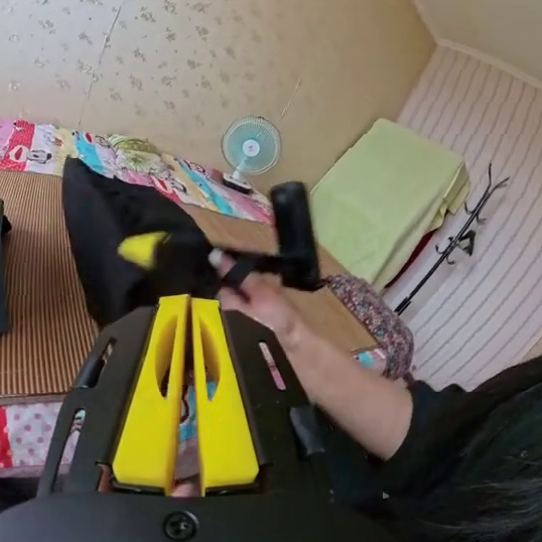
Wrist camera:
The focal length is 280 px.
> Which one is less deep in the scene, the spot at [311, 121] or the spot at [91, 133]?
spot at [91, 133]
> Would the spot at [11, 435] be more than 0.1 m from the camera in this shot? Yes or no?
yes
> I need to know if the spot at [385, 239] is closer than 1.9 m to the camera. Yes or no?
no
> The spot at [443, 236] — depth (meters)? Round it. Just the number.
2.8
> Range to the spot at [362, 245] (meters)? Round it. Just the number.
2.8
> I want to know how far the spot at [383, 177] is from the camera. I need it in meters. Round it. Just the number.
2.7
